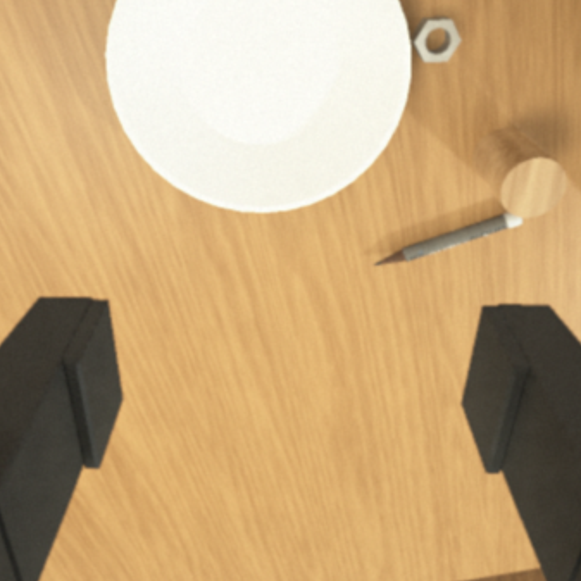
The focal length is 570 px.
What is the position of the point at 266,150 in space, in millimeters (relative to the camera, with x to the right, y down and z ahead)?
(-13, -73, 292)

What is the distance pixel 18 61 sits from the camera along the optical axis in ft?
0.872

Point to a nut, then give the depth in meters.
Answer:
(445, 47), 0.264 meters

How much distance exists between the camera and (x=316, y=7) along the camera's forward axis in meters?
0.254

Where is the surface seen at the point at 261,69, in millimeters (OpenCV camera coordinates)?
(-14, -108, 269)

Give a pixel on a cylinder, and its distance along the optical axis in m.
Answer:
[519,173], 0.267 m

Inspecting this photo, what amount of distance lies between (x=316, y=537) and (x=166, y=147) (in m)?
0.355

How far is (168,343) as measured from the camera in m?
0.372

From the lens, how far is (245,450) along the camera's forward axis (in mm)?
432

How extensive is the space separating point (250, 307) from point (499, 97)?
18.6cm

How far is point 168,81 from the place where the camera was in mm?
267

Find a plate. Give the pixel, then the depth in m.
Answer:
(259, 59), 0.267 m

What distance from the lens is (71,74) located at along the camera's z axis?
0.271 metres

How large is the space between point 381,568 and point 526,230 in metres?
0.335

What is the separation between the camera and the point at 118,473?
43.9 cm

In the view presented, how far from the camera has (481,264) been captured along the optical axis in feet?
1.140

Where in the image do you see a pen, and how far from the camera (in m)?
(452, 238), 0.326 m
